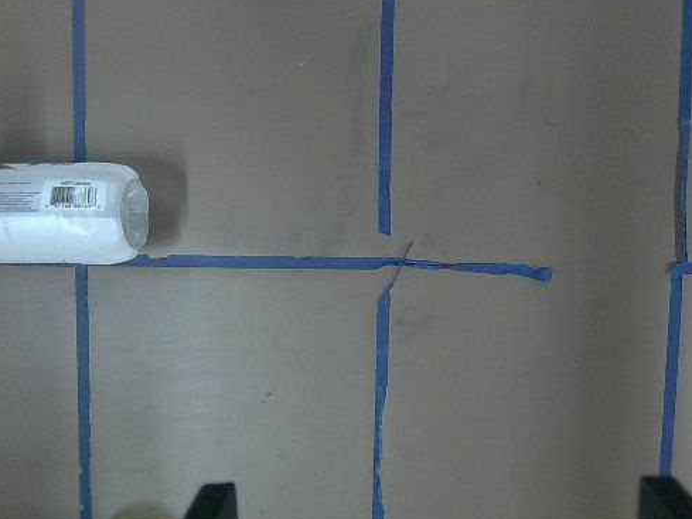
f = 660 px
What is the distance between the camera and the spot at pixel (268, 164)? Use mm. 530 mm
Range to the spot at pixel (484, 113)? Use mm. 517 mm
What's the camera's distance to the spot at pixel (147, 51)? Use mm. 527 mm
distance from camera to the spot at pixel (501, 276)? Use mm. 527 mm
